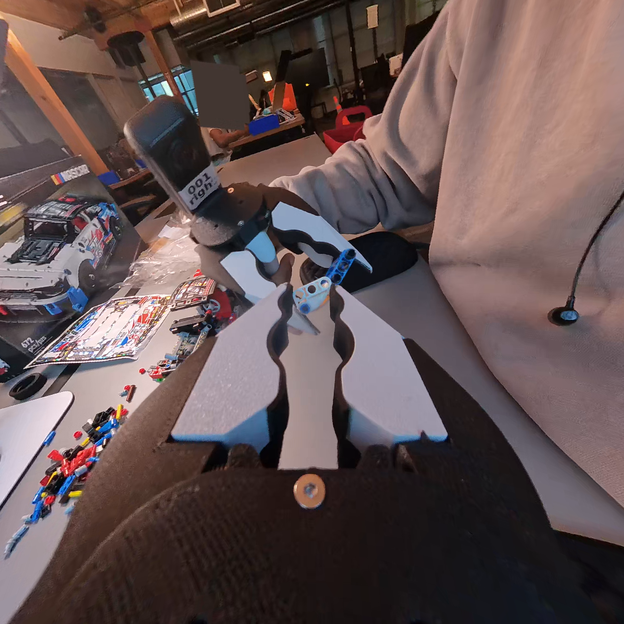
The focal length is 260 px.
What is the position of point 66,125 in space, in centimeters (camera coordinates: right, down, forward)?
(-292.8, -222.1, 312.6)

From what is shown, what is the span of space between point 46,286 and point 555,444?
75.1 centimetres

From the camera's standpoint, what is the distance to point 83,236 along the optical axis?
56.3cm

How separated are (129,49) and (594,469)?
5.517 metres

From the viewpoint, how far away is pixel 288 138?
8.457 ft

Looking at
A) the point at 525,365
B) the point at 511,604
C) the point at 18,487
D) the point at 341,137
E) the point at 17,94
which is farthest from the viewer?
the point at 17,94

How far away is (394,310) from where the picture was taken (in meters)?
0.342

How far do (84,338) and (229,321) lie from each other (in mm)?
278

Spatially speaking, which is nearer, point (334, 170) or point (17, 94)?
point (334, 170)

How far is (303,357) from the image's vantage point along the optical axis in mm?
322

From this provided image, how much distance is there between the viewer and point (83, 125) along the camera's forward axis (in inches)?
159.65

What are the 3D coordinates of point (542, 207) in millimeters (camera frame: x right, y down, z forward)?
(154, -70, 175)

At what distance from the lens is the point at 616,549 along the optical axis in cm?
14.0

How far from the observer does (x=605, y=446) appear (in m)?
0.156

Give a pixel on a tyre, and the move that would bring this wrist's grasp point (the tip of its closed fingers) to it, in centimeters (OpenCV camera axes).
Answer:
[27,384], offset (-45.4, 13.1, 26.4)

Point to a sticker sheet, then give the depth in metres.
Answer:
[101, 327], 0.465 metres

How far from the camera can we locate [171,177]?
0.191 m

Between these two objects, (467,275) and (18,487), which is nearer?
(467,275)

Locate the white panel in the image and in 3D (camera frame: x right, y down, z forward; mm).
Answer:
(312, 293), at (0, -10, 148)

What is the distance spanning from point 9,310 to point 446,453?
2.149 ft
